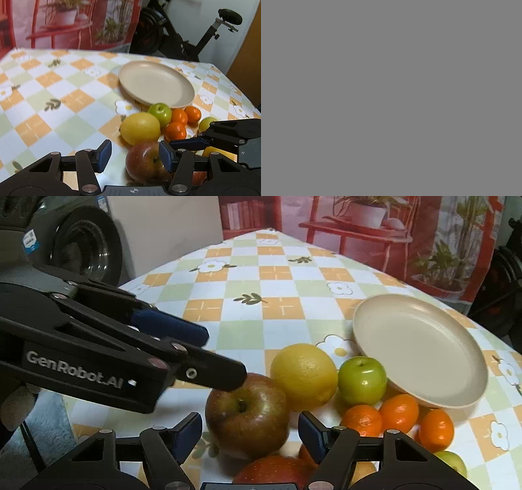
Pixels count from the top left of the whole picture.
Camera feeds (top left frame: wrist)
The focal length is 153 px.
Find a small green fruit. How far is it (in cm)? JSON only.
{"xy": [206, 123], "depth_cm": 27.9}
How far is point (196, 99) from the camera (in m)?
0.395
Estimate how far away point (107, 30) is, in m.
1.030
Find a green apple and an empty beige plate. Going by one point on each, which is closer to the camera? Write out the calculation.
Green apple: at (160, 112), depth ≈ 26.2 cm
Empty beige plate: at (155, 82), depth ≈ 39.7 cm
Depths: 26.2 < 39.7
Answer: green apple
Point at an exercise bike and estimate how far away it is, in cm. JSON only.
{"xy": [169, 27], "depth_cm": 118.7}
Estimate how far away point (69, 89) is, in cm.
31.5
